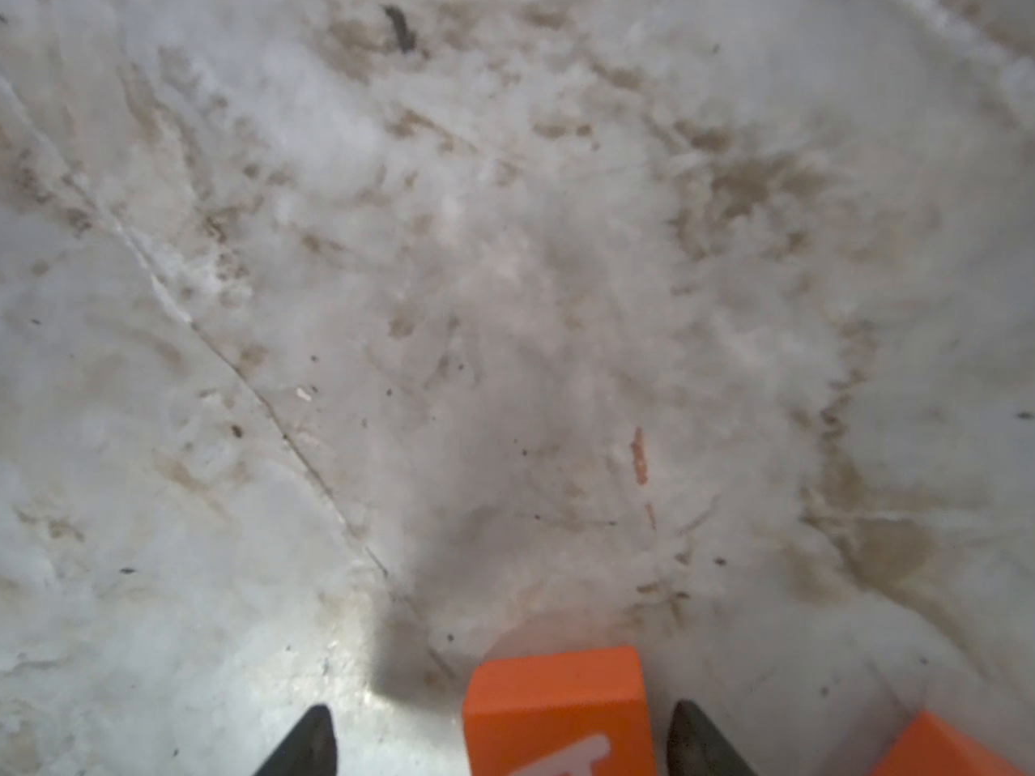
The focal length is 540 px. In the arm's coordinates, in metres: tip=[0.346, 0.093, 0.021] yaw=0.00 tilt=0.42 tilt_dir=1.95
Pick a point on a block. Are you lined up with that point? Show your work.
Block: at (554, 714)
Where the gripper would land: (506, 732)
Gap right in the image ~ 0.009 m
Gap up in the image ~ 0.009 m
Image right, in the arm's axes = (cos(yaw), sin(yaw)) = (cos(0.00), sin(0.00)) = (1.000, 0.000)
Image up, in the arm's axes = (-sin(yaw), cos(yaw)) = (0.000, 1.000)
Move = gap right * image right + gap up * image up = 0.009 * (1.000, 0.000) + 0.009 * (0.000, 1.000) = (0.009, 0.009) m
Target = tip + move = (0.346, 0.093) + (0.009, 0.009) = (0.355, 0.102) m
Length of the move = sqrt(0.009**2 + 0.009**2) = 0.013 m
Lined up (within 0.02 m)? 0.013 < 0.02, so yes
